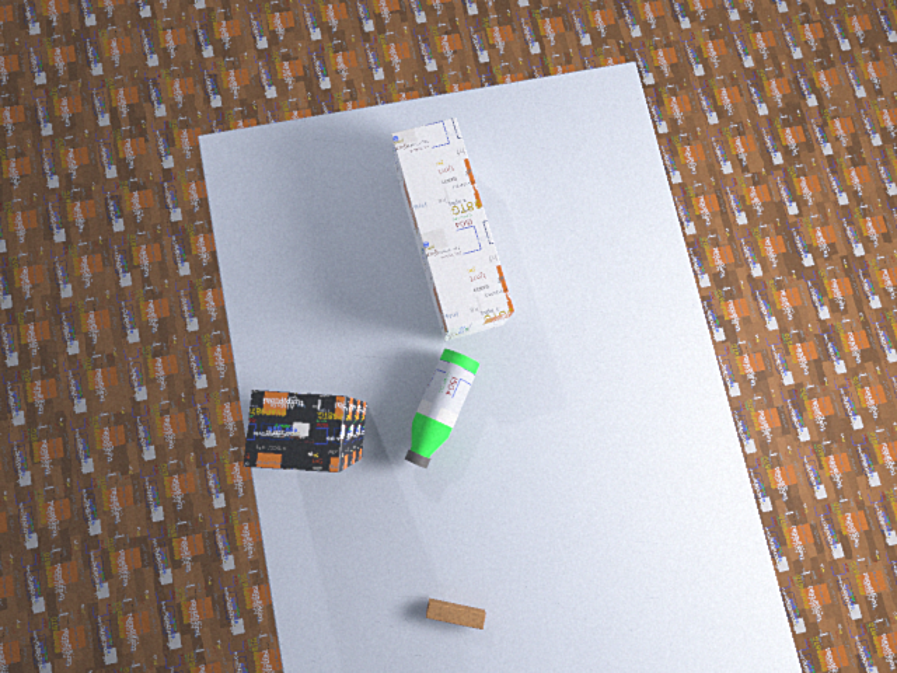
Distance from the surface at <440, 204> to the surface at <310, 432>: 30.7 centimeters
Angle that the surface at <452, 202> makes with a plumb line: 90 degrees
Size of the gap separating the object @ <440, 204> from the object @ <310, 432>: 12.8 centimeters
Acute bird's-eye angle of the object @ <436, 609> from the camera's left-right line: 12 degrees
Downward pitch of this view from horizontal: 81 degrees
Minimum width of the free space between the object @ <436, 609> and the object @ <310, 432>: 18.9 centimeters
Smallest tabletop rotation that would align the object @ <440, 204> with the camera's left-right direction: 74 degrees
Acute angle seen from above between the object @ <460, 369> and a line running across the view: 67 degrees
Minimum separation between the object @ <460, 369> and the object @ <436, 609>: 15.8 centimeters
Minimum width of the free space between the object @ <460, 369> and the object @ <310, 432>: 5.4 centimeters
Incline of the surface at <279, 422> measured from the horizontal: 0 degrees
